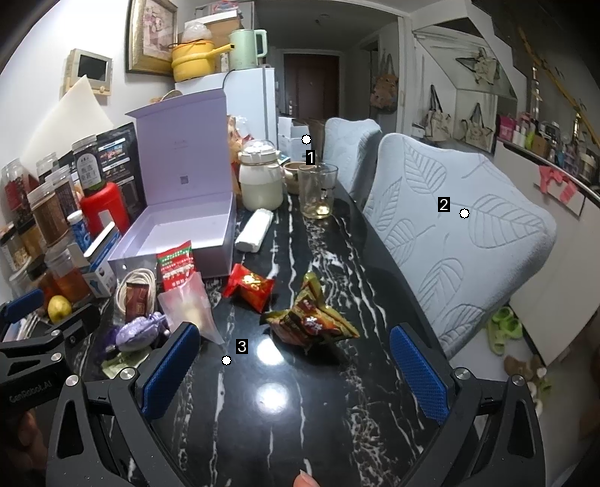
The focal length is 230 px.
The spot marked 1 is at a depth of 85.6 centimetres.
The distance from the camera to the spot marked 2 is 30.0 centimetres.
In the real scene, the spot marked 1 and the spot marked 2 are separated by 72.6 centimetres, point to point.
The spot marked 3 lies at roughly 24.1 centimetres from the camera.
